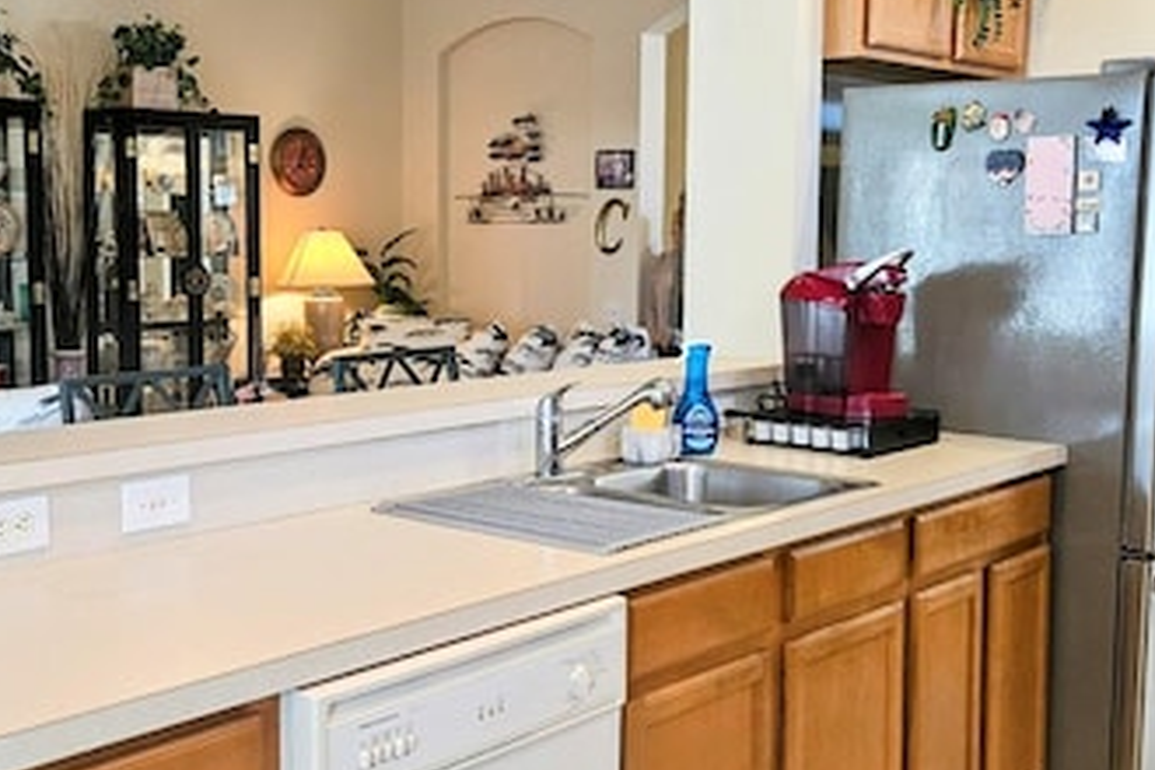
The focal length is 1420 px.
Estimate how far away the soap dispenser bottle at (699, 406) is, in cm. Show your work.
Edge pixels: (697, 341), (696, 457)
Actual size ≈ 23.9 cm
Size in pixels = √((697 − 696)² + (457 − 341)²) = 116 px
Distance = focal length × actual size ÷ size in pixels = 1420 × 23.9 ÷ 116 = 292.6 cm
